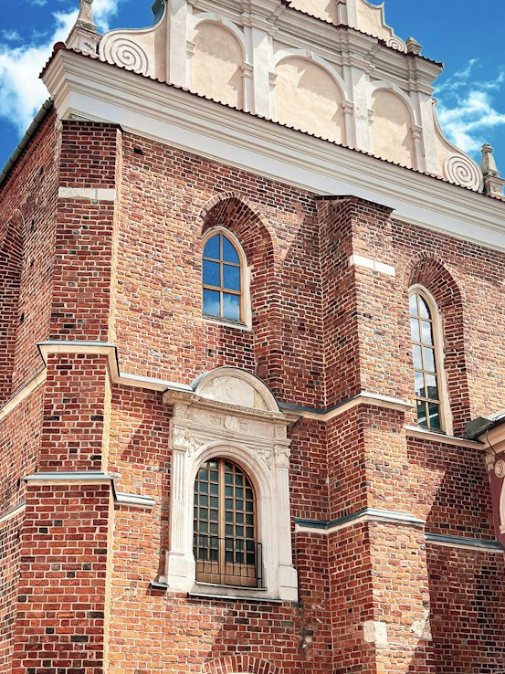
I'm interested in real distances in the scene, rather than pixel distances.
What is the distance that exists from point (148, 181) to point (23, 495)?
16.9 feet

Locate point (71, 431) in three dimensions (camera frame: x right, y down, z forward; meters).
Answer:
(-2.30, 1.20, 12.57)

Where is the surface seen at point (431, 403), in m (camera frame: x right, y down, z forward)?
(3.22, 1.19, 17.70)

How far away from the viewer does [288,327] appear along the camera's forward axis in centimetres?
1597

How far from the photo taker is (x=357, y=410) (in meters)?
15.0

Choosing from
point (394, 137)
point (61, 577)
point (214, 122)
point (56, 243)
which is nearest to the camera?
point (61, 577)

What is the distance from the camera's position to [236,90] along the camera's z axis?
56.2ft

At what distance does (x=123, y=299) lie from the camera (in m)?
14.3

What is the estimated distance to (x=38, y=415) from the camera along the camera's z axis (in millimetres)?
13299

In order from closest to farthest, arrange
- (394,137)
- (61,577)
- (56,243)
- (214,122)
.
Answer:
(61,577)
(56,243)
(214,122)
(394,137)

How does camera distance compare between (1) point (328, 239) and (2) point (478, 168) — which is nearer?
(1) point (328, 239)

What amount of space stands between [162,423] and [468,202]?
8359mm

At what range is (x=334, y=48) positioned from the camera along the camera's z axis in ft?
62.1

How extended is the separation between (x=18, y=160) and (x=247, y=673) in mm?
9653

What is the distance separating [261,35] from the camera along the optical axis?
17772 millimetres

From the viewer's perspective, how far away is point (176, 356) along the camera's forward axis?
14.6 metres

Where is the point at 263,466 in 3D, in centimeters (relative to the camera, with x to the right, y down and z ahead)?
(17, 195, 1486)

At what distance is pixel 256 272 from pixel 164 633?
20.1 ft

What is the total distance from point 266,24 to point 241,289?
5.17m

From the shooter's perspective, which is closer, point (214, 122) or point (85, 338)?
point (85, 338)

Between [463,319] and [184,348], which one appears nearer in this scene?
[184,348]

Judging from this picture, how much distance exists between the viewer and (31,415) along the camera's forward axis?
13722 mm

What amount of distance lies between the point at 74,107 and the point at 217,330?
4037 millimetres
